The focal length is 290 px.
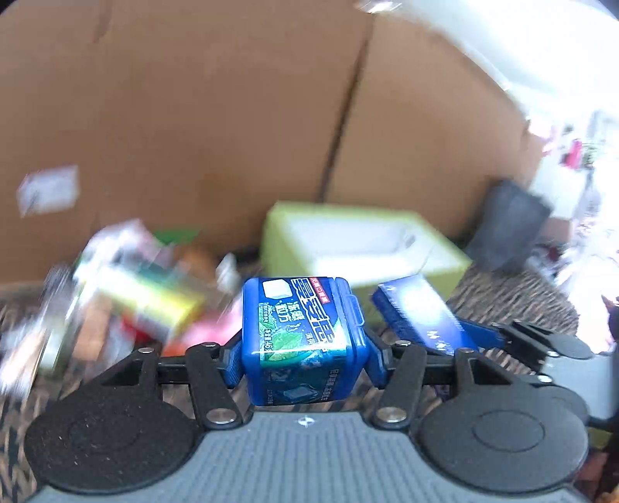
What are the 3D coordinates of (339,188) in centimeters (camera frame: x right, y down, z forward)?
(5.3, -11.8, 45.3)

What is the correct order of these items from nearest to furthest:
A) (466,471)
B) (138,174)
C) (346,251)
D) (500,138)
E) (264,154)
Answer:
(466,471) → (138,174) → (264,154) → (346,251) → (500,138)

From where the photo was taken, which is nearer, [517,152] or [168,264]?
[168,264]

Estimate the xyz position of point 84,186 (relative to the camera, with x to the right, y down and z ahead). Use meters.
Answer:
(-0.262, -0.089, 0.258)

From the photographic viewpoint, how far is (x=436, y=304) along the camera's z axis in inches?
8.36

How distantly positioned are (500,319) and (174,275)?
0.546 meters

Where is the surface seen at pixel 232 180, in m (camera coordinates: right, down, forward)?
(-0.098, -0.107, 0.363)

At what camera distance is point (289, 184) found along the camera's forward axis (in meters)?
0.413

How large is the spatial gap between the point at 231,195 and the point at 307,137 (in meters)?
0.136

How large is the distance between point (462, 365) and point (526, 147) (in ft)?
3.245

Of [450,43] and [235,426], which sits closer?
[235,426]

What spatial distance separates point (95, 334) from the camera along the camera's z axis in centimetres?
22.5

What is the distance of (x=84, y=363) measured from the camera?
21.4 cm

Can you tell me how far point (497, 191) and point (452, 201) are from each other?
0.157 m

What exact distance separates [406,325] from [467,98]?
0.534 m

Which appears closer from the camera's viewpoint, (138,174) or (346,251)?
(138,174)

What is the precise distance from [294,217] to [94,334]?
0.980 feet

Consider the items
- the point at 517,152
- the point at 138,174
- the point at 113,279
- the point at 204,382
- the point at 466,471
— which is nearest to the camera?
the point at 466,471

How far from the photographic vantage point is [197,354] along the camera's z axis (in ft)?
0.303

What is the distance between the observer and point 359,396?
0.881ft

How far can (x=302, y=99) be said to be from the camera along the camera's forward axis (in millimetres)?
343

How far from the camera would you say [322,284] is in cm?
13.3

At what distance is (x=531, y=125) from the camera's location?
63.1cm
